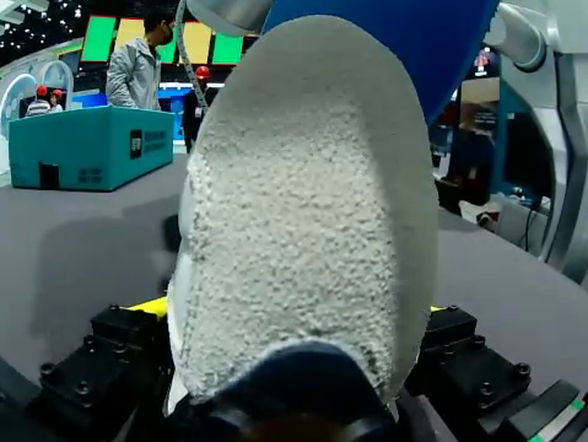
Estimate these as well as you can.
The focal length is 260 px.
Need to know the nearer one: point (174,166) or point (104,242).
Point (104,242)
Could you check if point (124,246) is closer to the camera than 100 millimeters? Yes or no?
No
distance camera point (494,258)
246 millimeters
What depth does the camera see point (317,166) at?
54 millimeters
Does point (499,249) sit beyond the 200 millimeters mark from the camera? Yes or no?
Yes
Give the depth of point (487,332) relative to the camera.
131 millimeters
